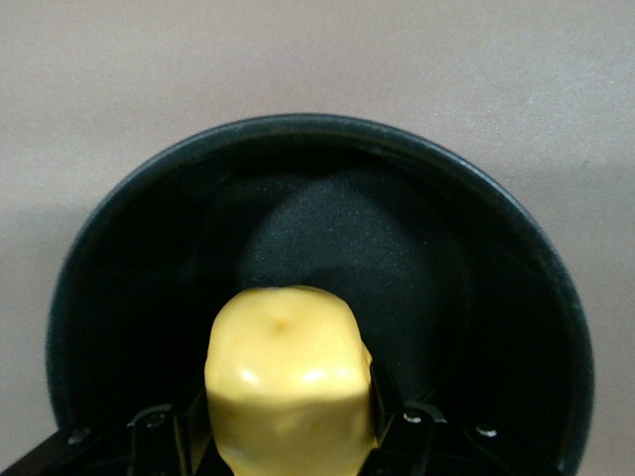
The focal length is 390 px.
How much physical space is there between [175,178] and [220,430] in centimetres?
8.5

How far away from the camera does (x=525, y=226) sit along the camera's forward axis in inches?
3.84

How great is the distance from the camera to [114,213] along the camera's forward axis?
0.11 m

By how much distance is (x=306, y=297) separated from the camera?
0.460ft

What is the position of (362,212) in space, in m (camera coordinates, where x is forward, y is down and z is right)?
(0.183, -0.013, 0.020)

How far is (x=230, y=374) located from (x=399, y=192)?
0.354 feet

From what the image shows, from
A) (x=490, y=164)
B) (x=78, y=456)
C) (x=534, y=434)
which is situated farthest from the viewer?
(x=490, y=164)

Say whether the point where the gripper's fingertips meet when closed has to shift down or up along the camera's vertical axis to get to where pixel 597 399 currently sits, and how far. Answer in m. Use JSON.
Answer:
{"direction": "down", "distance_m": 0.021}

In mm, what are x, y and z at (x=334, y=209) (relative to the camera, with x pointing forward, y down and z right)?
(184, -14, 7)

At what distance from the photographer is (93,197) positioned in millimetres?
201

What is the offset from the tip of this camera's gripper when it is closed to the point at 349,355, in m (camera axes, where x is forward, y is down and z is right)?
(-0.034, -0.021, 0.021)

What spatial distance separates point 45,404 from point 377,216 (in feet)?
0.73

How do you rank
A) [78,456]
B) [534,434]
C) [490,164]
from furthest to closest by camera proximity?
[490,164], [534,434], [78,456]

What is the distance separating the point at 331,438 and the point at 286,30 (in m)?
0.17

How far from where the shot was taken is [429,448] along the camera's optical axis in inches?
4.00

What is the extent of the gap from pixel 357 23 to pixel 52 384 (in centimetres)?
18.6

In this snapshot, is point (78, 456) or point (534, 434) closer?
point (78, 456)

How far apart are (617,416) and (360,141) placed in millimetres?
201

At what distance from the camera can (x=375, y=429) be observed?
13.2 cm

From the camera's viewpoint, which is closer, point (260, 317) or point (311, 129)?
point (311, 129)

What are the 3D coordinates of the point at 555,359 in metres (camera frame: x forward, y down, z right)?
(0.116, 0.037, 0.072)

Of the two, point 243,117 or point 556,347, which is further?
point 243,117

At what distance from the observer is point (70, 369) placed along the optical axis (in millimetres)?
127

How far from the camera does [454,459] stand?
0.10m

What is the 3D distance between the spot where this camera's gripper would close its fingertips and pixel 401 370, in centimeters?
6.0

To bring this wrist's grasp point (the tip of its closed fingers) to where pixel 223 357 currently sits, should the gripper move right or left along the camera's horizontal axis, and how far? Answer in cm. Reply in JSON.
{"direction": "left", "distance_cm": 2.1}

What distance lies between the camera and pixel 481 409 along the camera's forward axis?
0.16m
